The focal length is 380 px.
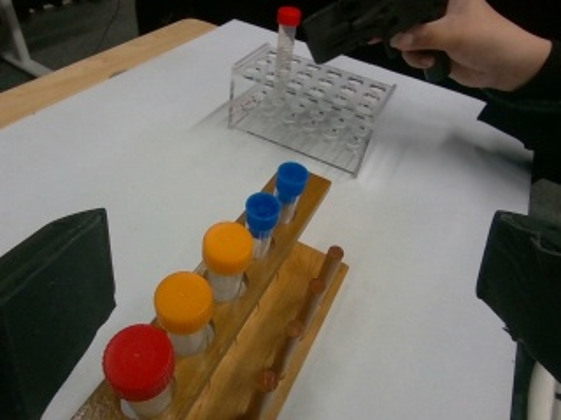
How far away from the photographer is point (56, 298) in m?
0.066

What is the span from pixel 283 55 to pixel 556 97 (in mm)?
261

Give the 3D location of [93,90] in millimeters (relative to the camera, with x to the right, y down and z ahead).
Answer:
(-226, -146, 448)

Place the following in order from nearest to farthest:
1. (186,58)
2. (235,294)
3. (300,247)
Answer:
(235,294), (300,247), (186,58)

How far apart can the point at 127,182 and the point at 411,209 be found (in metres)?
0.272

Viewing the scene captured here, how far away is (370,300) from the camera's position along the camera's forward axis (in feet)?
0.969

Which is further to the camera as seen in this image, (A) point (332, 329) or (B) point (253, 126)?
(B) point (253, 126)

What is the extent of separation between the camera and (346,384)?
247mm

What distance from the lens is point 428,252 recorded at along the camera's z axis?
33.9cm

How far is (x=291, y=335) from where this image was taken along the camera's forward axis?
187 mm

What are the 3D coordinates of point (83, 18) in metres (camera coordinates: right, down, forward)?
(-1.113, -1.084, 2.074)

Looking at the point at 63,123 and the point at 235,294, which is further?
the point at 63,123

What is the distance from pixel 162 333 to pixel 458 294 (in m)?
0.265

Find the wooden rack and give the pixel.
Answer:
[274,349]

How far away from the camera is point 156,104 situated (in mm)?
446

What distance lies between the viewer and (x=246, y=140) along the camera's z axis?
418 mm

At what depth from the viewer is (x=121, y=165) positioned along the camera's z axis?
362 mm

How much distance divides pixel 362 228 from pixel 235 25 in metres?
0.475
